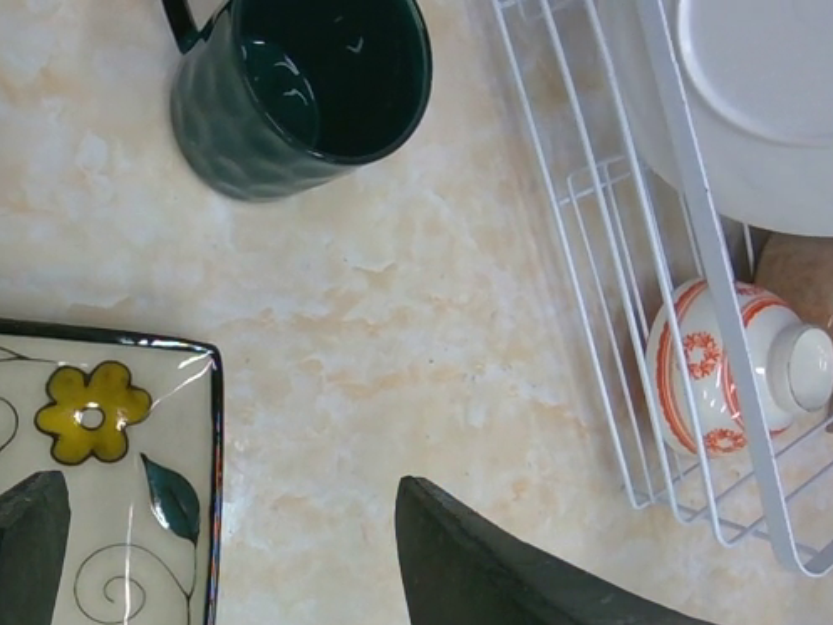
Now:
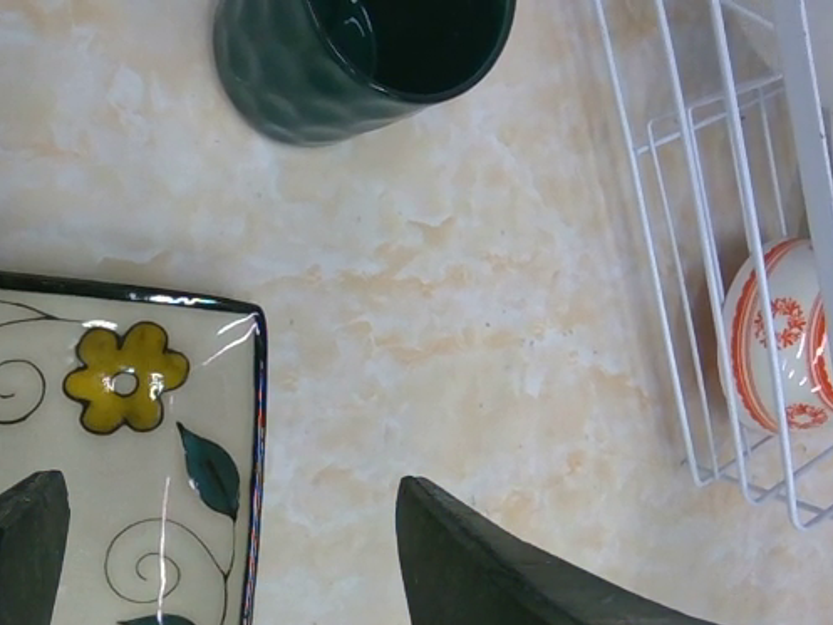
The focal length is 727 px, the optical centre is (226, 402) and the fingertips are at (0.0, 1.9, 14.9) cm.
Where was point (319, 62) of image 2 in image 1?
[259, 131]
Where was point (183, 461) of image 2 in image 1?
[147, 489]
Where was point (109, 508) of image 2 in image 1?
[78, 534]
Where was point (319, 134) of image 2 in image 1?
[266, 192]
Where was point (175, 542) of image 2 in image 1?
[140, 565]
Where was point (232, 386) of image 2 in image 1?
[191, 419]
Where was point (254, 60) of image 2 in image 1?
[205, 127]
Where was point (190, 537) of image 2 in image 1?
[154, 560]
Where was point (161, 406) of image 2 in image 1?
[126, 438]
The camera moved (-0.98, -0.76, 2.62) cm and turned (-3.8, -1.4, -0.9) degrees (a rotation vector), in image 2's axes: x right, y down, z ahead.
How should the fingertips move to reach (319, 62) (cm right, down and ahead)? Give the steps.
In image 1: (259, 131)
Lens distortion: small
Without the rotation = (259, 131) rotated by (3.8, 1.4, 0.9) degrees = (283, 75)
Disparity in x = 283 - 319 = -36 px
Pixels from centre = 283 - 226 = 57 px
Depth = (focal length * move right - pixels from centre * move ahead) / disparity = (727 * (-0.98) - 57 * 2.62) / (-36) = (-712.46 - 149.34) / (-36) = -861.8 / (-36) = 23.9 cm
Right of the camera = (x - centre x) * depth / focal length = (319 - 226) * 23.9 / 727 = 3.1 cm
Down from the camera = (y - centre y) * depth / focal length = (62 - 402) * 23.9 / 727 = -11.2 cm
From the fingertips = (right, down, depth) - fingertips = (3.1, -11.2, 23.9) - (0.0, 1.9, 14.9) = (3.1, -13.1, 9.0) cm
Between the fingers? no
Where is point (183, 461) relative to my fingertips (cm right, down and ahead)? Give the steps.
In image 1: (147, 489)
Lens distortion: small
Without the rotation = (147, 489) rotated by (3.8, 1.4, 0.9) degrees = (164, 439)
Disparity in y = 439 - 461 = -22 px
Pixels from centre = 439 - 402 = 37 px
Depth = (focal length * move down - pixels from centre * move ahead) / disparity = (727 * (-0.76) - 37 * 2.62) / (-22) = (-552.52 - 96.94) / (-22) = -649.46 / (-22) = 29.5 cm
Right of the camera = (x - centre x) * depth / focal length = (183 - 226) * 29.5 / 727 = -1.7 cm
Down from the camera = (y - centre y) * depth / focal length = (461 - 402) * 29.5 / 727 = 2.4 cm
From the fingertips = (right, down, depth) - fingertips = (-1.7, 2.4, 29.5) - (0.0, 1.9, 14.9) = (-1.7, 0.5, 14.6) cm
Between the fingers? no
